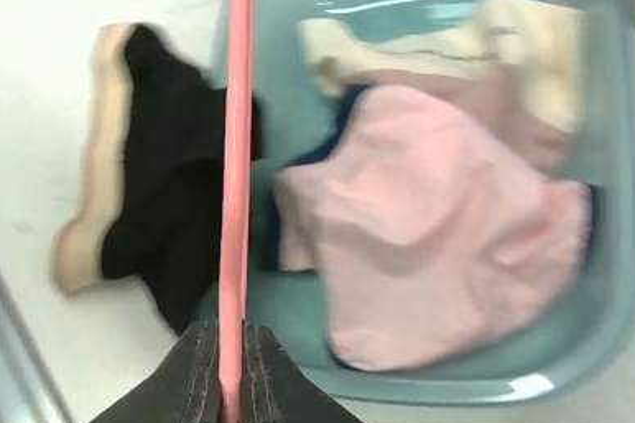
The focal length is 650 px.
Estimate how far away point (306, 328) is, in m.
0.439
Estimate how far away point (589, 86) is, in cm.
40.6
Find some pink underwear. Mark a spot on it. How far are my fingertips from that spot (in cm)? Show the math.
Where the fingertips would meet: at (219, 328), depth: about 14.9 cm
Pink underwear: at (438, 241), depth: about 37.9 cm
Ahead = object depth - fingertip depth = 37.9 - 14.9 = 23.0 cm
Right of the fingertips: about 12.4 cm
Down from the fingertips: about -2.2 cm
Total distance = sqrt(ahead^2 + right^2 + down^2) = sqrt(23.0^2 + 12.4^2 + (-2.2)^2) = 26.2 cm
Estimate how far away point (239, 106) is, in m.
0.123
